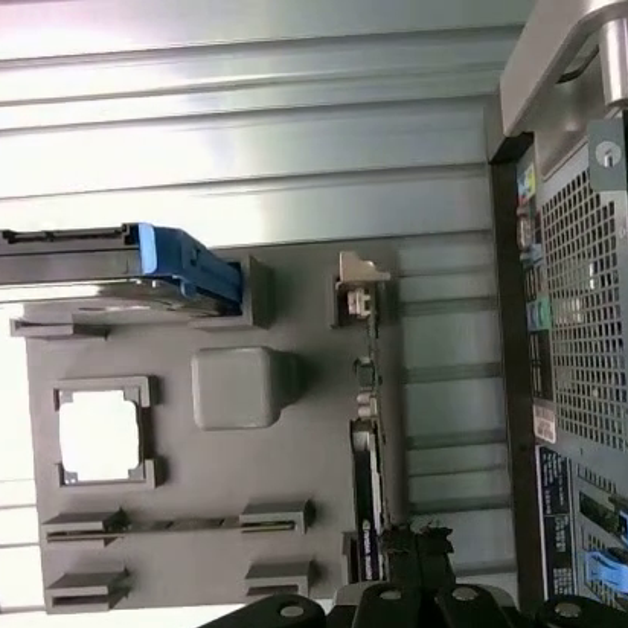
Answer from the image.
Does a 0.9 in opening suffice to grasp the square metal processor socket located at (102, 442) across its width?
No.
